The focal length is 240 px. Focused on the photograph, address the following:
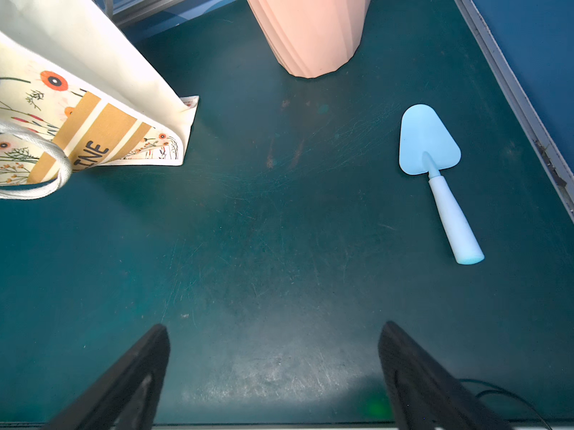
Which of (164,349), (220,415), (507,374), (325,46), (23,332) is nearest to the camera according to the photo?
(164,349)

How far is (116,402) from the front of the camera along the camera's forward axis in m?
0.067

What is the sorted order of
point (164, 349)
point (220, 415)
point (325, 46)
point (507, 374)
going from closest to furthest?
point (164, 349)
point (507, 374)
point (220, 415)
point (325, 46)

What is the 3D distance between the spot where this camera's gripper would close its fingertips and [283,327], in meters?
0.256

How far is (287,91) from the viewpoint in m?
0.424

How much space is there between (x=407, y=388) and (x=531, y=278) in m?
0.317

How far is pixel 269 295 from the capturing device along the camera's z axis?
34.8 centimetres

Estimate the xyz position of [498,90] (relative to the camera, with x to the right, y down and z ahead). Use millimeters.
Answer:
(294, -163, 354)

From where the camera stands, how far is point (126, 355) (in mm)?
75

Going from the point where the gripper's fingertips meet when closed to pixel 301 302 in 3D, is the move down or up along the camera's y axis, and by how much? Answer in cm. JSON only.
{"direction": "down", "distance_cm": 6.5}

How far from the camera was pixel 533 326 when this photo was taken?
0.945 ft

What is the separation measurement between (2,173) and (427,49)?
66.1 cm

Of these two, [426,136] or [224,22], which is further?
[224,22]

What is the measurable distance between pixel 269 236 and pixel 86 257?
354 millimetres

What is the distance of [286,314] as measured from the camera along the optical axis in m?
0.338

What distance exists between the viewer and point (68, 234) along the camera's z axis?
0.445 m

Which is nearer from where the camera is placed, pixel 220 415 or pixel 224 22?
pixel 220 415

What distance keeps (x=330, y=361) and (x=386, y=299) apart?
10.1 centimetres

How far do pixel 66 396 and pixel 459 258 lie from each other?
23.53 inches

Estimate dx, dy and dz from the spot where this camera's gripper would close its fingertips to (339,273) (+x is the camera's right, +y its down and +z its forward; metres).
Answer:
(0.076, 0.026, 0.240)

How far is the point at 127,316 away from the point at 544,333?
54.4 cm

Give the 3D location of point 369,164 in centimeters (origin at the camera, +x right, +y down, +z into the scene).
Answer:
(12.0, -7.1, 36.4)

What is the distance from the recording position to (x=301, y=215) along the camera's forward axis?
1.202 feet

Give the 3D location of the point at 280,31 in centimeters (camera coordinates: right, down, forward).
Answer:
(-1.0, -24.0, 32.7)

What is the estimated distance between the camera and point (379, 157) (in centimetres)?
36.4

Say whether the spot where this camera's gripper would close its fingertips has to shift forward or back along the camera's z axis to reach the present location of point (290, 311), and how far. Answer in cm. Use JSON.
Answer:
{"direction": "forward", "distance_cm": 24.1}
